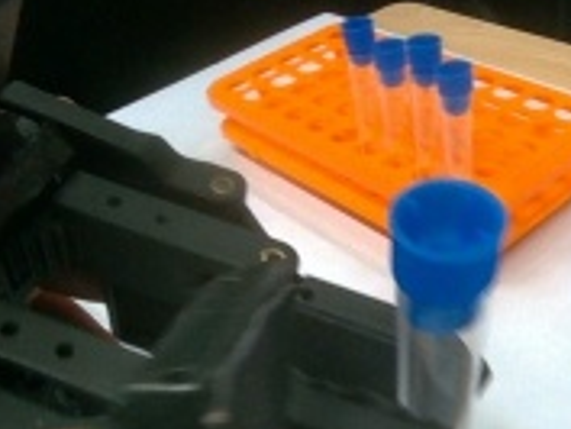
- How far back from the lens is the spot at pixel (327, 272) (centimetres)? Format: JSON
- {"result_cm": 38.5}
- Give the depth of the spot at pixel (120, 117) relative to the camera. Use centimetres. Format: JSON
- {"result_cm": 59.7}
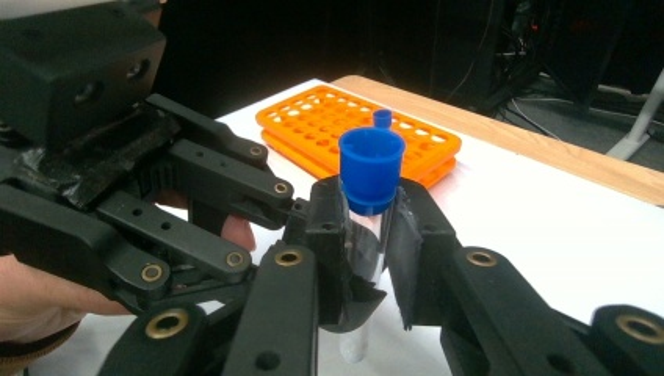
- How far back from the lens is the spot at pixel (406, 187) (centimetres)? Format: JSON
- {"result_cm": 9.1}
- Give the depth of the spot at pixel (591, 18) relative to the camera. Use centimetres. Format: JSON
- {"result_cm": 142.0}
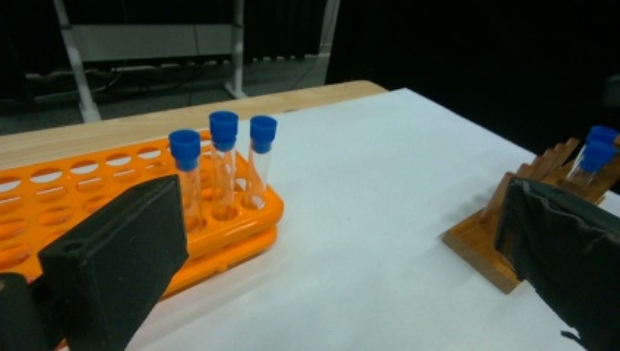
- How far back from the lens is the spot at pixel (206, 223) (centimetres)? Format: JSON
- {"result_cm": 21.0}
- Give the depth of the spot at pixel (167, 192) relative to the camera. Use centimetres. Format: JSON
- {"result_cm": 7.6}
